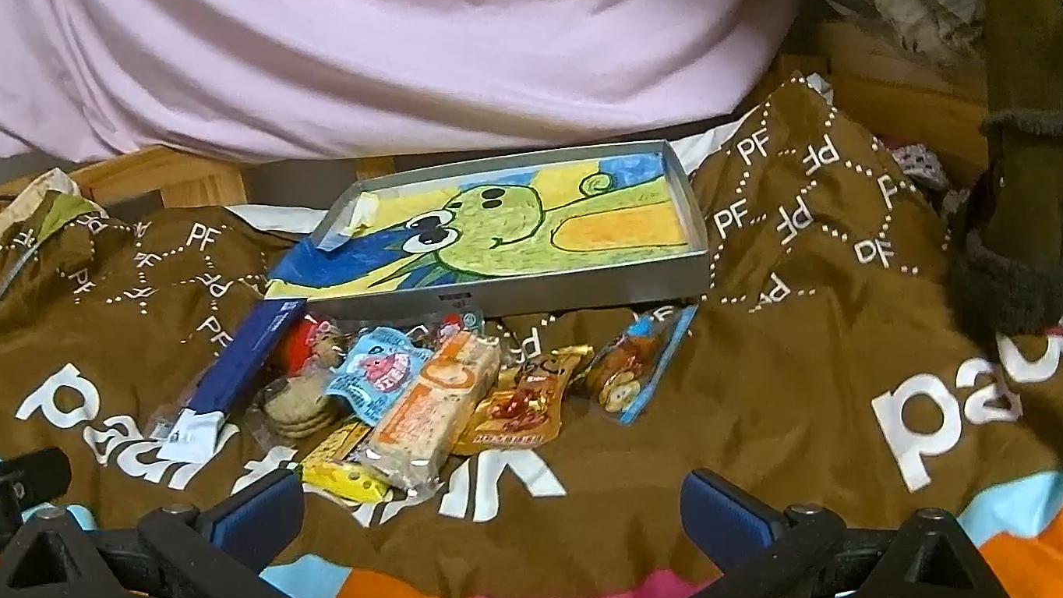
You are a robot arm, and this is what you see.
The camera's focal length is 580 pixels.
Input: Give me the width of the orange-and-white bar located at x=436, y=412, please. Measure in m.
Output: 0.038
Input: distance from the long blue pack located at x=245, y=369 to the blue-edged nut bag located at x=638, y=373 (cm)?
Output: 25.6
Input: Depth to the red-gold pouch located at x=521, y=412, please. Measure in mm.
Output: 336
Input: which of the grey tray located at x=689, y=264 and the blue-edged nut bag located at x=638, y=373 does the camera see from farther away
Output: grey tray
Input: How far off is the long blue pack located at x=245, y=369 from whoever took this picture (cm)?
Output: 37.3
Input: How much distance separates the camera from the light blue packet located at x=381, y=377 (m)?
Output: 0.365
